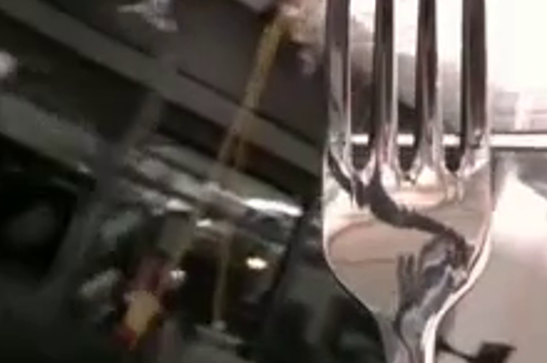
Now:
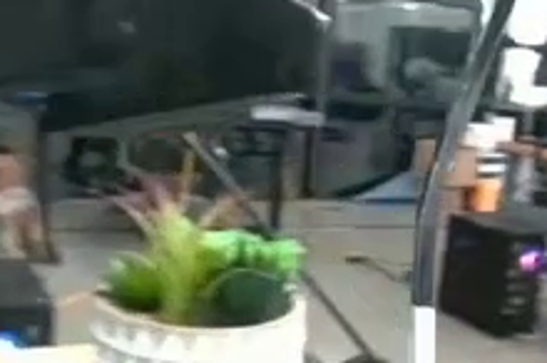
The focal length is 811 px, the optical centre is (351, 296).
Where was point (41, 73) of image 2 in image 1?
moved
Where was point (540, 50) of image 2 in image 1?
[471, 361]
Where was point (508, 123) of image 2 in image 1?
out of view
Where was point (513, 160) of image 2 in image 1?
out of view
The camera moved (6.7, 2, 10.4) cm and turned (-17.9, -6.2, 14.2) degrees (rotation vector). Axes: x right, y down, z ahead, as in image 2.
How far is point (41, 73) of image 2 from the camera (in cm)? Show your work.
Same point in image 1: it moved, so can't triangulate
Depth by eye ~ 9.9 cm
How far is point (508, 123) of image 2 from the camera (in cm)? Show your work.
Same point in image 1: out of view, so can't triangulate
Depth by eye ~ 413.6 cm
